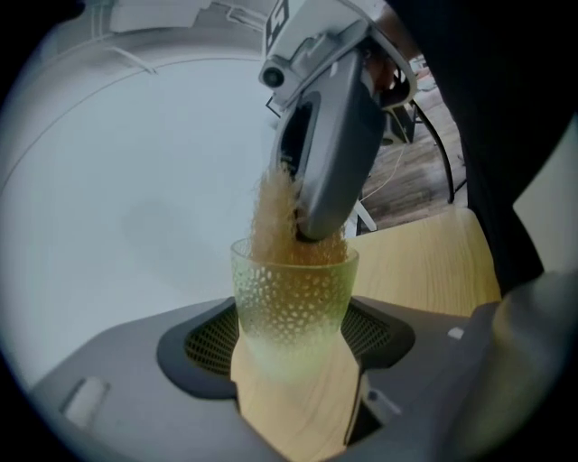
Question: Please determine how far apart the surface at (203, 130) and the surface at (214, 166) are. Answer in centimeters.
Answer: about 22.4 centimeters

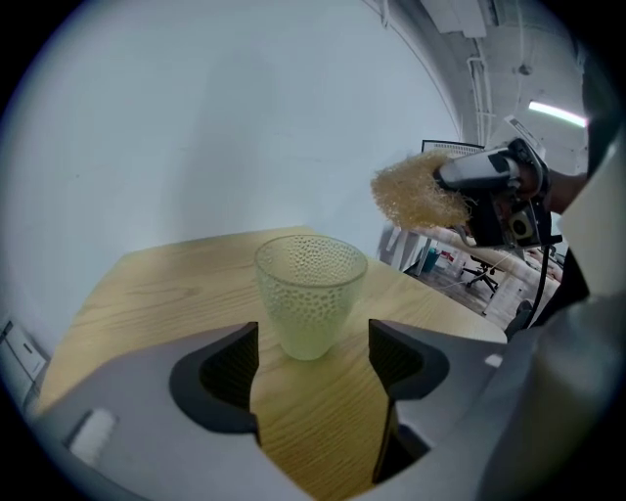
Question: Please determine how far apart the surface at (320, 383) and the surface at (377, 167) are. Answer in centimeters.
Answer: about 82.3 centimeters

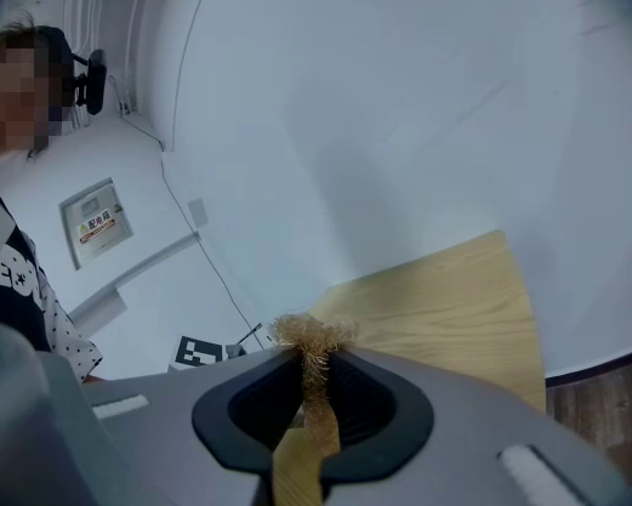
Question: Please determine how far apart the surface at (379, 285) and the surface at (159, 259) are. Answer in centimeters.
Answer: about 131.0 centimeters

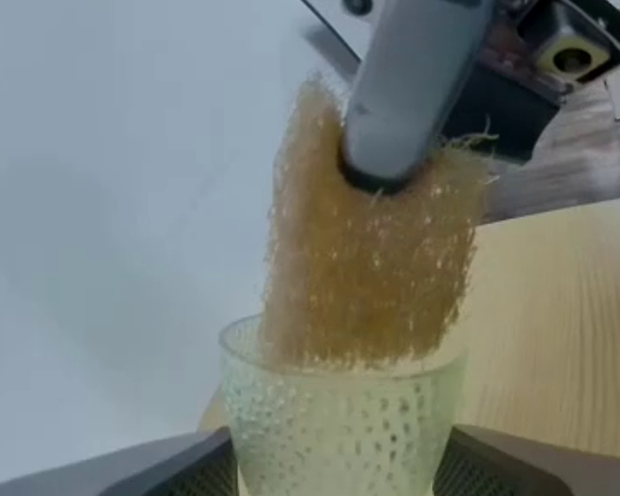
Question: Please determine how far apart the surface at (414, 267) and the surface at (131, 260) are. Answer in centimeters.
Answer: about 48.6 centimeters

